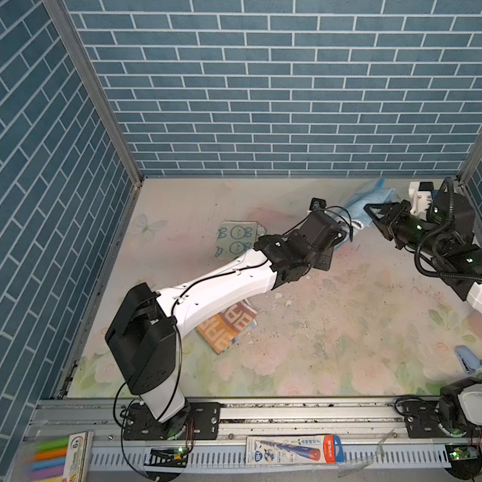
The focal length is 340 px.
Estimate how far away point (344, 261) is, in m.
1.019
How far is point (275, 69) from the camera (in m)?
0.954
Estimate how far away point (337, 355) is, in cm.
84.8
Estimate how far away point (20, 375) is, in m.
0.728
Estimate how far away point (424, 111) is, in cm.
106.8
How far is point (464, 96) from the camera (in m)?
1.025
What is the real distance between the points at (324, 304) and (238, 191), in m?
0.505
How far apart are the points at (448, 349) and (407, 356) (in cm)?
10.8
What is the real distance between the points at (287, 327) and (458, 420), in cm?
41.6
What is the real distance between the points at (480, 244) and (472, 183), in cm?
25.4
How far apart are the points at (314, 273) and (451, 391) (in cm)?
43.6
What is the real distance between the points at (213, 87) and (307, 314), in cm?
69.5
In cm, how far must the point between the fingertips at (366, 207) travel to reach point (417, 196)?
10.9
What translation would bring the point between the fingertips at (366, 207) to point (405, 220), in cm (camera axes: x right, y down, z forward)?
5.5, 2.7, -9.5
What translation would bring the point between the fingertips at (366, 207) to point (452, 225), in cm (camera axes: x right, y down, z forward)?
9.7, 2.9, -19.9
